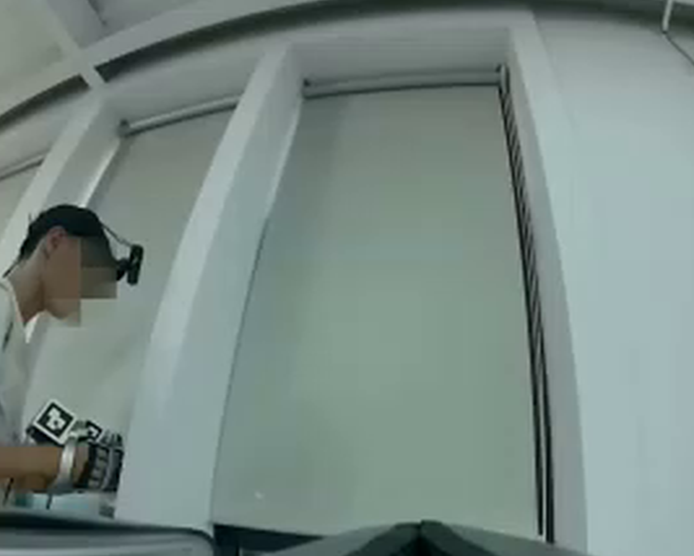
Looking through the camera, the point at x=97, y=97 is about 160.6cm away.
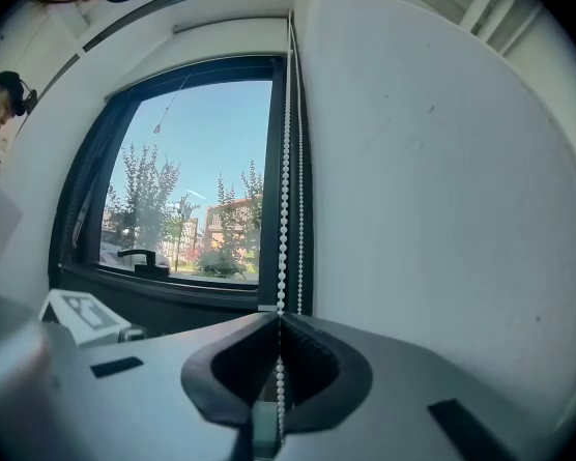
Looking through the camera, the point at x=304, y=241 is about 22.3cm away.
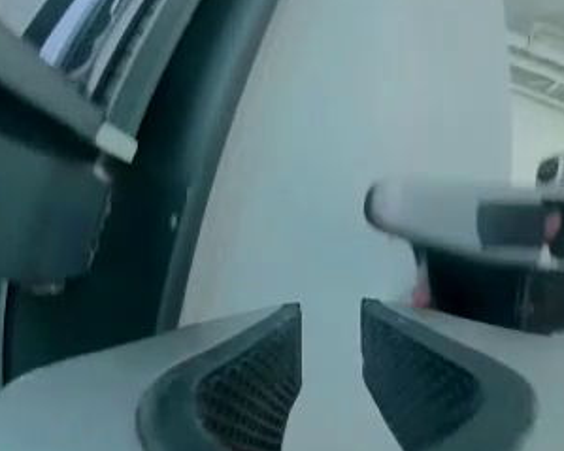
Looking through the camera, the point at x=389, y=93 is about 19.3cm away.
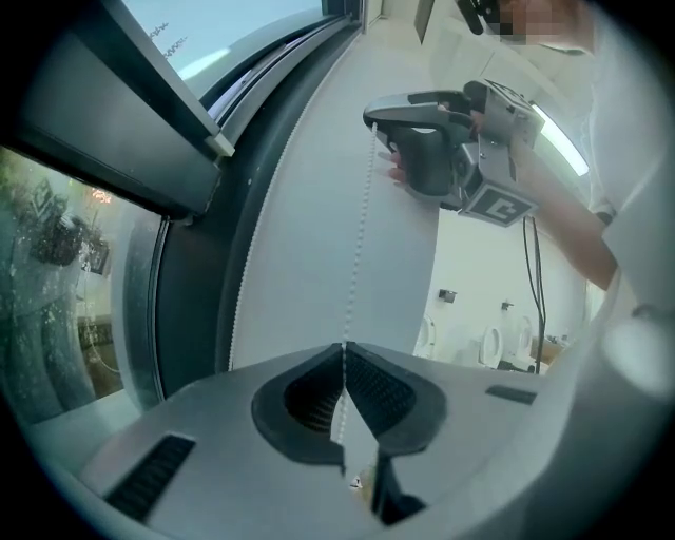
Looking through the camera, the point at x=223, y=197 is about 15.5cm away.
